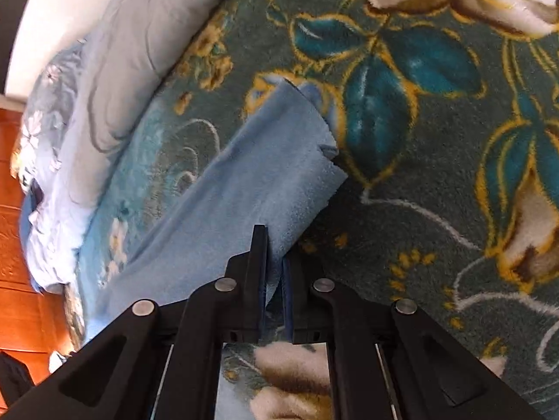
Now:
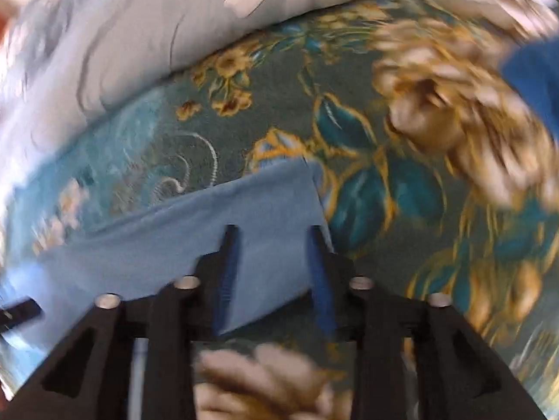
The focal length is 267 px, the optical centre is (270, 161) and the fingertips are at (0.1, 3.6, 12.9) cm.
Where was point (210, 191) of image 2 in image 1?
[213, 163]
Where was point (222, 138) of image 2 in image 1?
[216, 110]
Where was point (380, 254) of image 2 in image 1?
[422, 154]
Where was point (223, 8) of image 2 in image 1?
out of view
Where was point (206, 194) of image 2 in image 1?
[210, 168]
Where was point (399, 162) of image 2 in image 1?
[399, 38]
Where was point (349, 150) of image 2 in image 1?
[339, 53]
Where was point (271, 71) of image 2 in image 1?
[241, 28]
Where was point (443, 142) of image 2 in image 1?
out of view
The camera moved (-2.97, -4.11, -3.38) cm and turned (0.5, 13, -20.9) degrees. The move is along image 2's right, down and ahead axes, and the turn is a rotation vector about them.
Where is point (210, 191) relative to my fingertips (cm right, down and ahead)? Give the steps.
Match in image 1: (213, 163)
Lens distortion: small
With the camera's turn undone = (213, 163) rotated by (-0.5, -13, 20.9) degrees = (150, 132)
Shift in x = 150 − 210 = -60 px
Pixels from centre = 150 − 270 = -120 px
Depth = (focal length × move right − pixels from centre × move ahead) / shift = (267 × (-2.97) − (-120) × (-3.38)) / (-60) = (-792.99 − 405.6) / (-60) = -1198.59 / (-60) = 20.0 cm
Right of the camera = (x − centre x) × depth / focal length = (210 − 270) × 20.0 / 267 = -4.5 cm
Down from the camera = (y − centre y) × depth / focal length = (191 − 161) × 20.0 / 267 = 2.2 cm
From the fingertips = (right, down, depth) − fingertips = (-4.5, 2.2, 20.0) − (0.1, 3.6, 12.9) = (-4.6, -1.4, 7.1) cm
Is that point where the fingertips would close? no
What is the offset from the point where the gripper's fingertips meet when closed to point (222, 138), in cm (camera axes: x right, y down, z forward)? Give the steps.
Match in image 1: (216, 110)
Lens distortion: small
With the camera's turn undone = (216, 110) rotated by (-0.5, -13, 20.9) degrees = (174, 81)
Shift in y = 81 − 138 = -57 px
Pixels from centre = 81 − 161 = -80 px
Depth = (focal length × move down − pixels from centre × move ahead) / shift = (267 × (-4.11) − (-80) × (-3.38)) / (-57) = (-1097.37 − 270.4) / (-57) = -1367.77 / (-57) = 24.0 cm
Right of the camera = (x − centre x) × depth / focal length = (222 − 270) × 24.0 / 267 = -4.3 cm
Down from the camera = (y − centre y) × depth / focal length = (138 − 161) × 24.0 / 267 = -2.1 cm
From the fingertips = (right, down, depth) − fingertips = (-4.3, -2.1, 24.0) − (0.1, 3.6, 12.9) = (-4.4, -5.7, 11.1) cm
Is that point where the fingertips would close? no
